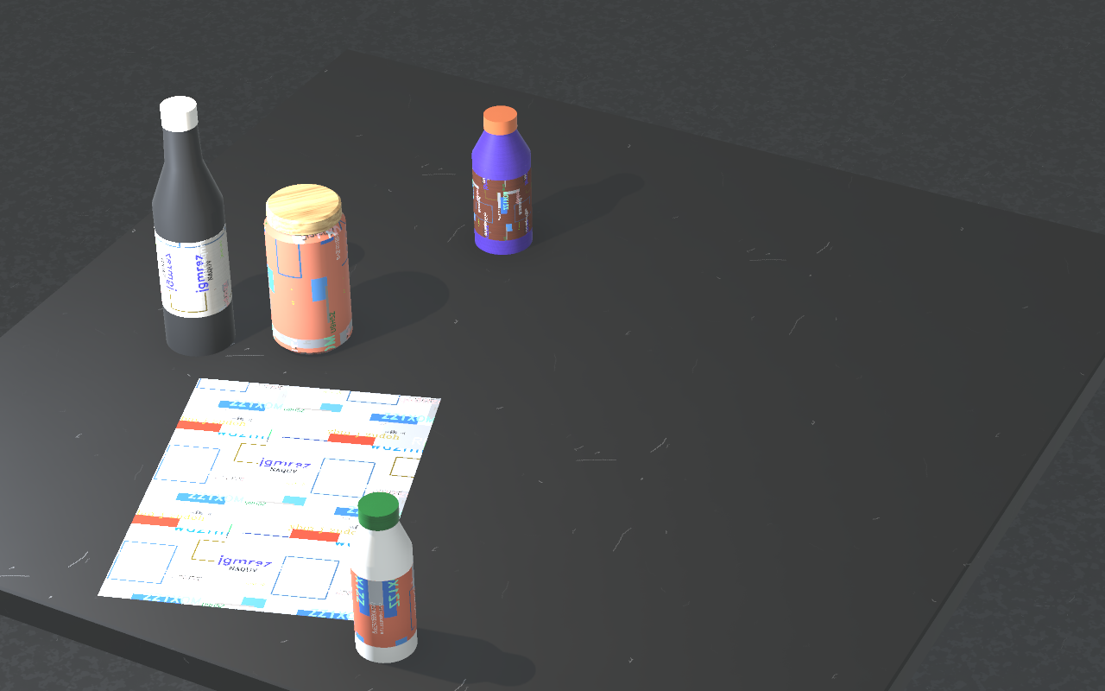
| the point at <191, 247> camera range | 2.48 m |
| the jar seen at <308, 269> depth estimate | 2.48 m |
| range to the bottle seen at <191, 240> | 2.47 m |
